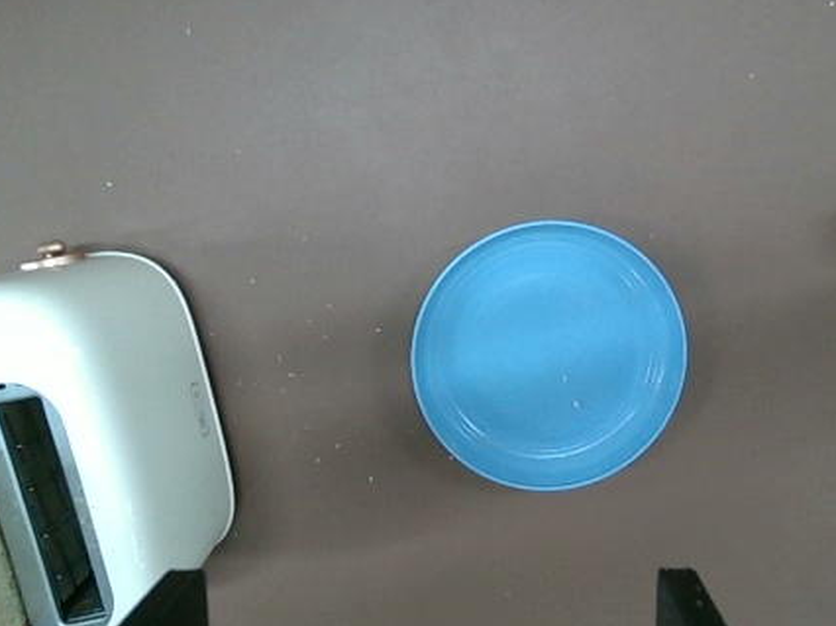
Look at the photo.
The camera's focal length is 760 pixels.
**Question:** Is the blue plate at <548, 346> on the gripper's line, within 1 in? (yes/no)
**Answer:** no

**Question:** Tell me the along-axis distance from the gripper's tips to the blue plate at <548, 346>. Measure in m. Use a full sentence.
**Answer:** The fingertips would come level with the blue plate at <548, 346> after a forward move of 0.396 m.

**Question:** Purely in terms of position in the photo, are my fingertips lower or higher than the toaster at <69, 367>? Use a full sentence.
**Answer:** The fingertips are lower in the photo.

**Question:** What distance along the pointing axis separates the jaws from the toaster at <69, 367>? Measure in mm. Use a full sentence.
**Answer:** Only counting the approach direction, the toaster at <69, 367> is forward of the fingertip plane by 231 mm.

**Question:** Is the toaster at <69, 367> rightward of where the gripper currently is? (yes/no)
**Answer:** no

